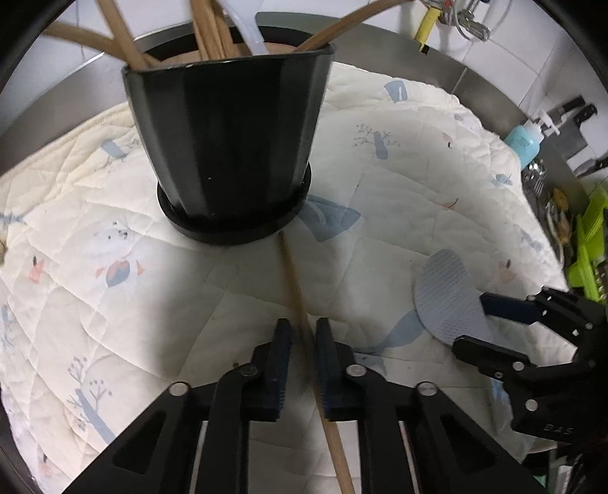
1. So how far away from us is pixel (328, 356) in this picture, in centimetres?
I'd estimate 9.0 centimetres.
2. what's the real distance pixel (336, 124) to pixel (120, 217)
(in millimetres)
Close to 221 millimetres.
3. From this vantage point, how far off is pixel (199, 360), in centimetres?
About 11.1 centimetres.
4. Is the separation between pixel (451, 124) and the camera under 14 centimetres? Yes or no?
no
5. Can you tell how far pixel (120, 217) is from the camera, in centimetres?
The camera is 13.5 centimetres from pixel (120, 217).
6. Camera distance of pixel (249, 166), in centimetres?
About 9.6 centimetres.
